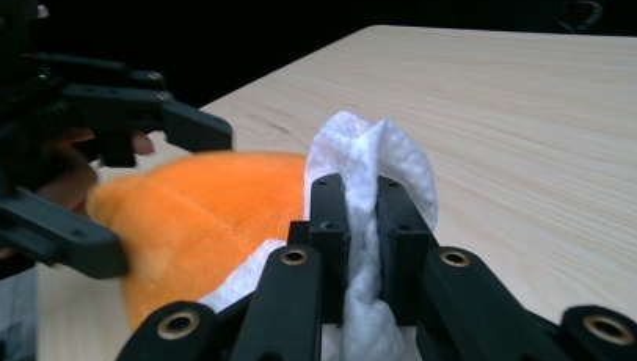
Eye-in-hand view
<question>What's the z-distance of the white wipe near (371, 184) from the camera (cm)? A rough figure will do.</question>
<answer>Approximately 9 cm.</answer>
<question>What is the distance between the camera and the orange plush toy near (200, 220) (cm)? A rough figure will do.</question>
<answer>Roughly 12 cm from the viewpoint.</answer>
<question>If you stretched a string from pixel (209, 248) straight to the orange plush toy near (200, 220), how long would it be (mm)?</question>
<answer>Around 12 mm, point to point.</answer>
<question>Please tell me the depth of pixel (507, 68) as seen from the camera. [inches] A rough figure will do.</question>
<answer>The camera is 15 in from pixel (507, 68).</answer>
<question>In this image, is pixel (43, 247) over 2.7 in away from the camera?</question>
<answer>yes</answer>
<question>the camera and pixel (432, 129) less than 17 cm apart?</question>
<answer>no</answer>
